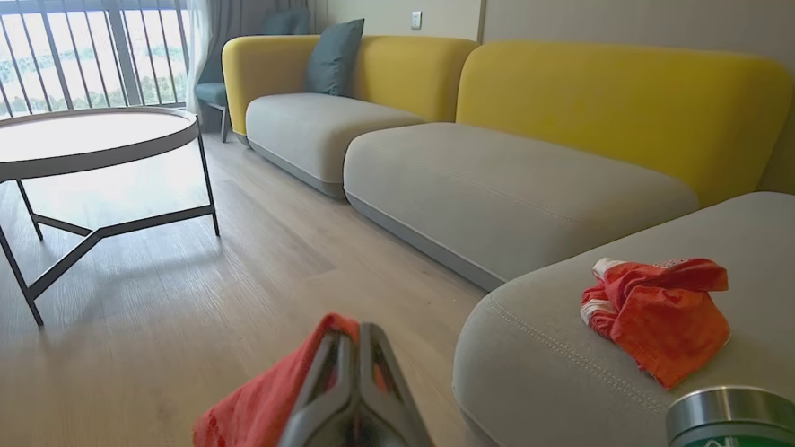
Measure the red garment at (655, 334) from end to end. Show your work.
Real size ≈ 13.5 cm
Edge pixels: (655, 266), (655, 378)
Size in the image = 378 − 266 = 112 px
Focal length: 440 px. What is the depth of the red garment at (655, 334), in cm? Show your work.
Depth = focal length × real size / size in the image = 440 × 13.5 / 112 = 53.0 cm
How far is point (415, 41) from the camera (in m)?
2.244
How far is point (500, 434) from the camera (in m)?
0.726
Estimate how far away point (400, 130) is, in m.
1.756
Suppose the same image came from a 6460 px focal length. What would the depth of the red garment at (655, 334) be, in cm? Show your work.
Depth = focal length × real size / size in the image = 6460 × 13.5 / 112 = 778.7 cm
